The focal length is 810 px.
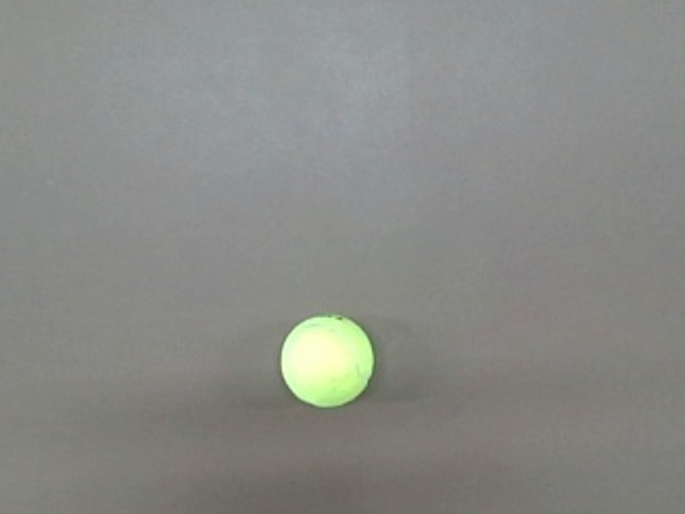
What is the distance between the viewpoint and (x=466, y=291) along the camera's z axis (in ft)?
1.928

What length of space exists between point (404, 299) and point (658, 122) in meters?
0.221

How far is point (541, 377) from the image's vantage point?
0.593 meters

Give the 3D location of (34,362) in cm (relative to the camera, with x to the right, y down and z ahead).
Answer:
(-22.6, 7.8, 58.8)

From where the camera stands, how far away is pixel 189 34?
0.573 meters

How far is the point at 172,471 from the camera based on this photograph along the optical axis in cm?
59.7

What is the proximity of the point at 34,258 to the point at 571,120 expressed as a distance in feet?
1.301

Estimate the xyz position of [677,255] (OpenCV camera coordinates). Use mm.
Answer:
(243, 0, 585)

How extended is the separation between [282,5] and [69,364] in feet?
0.983

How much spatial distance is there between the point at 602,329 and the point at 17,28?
0.469 metres

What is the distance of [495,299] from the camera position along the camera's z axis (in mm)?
588

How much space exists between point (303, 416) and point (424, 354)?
10.0 cm

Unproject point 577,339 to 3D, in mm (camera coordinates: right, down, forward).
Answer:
(172, 61, 590)

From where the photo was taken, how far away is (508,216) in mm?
584

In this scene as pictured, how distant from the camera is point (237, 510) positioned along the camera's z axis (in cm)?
60.0

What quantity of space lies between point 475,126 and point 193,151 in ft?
0.658

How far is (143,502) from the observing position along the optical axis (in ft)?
1.963

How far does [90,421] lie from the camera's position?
0.592 m
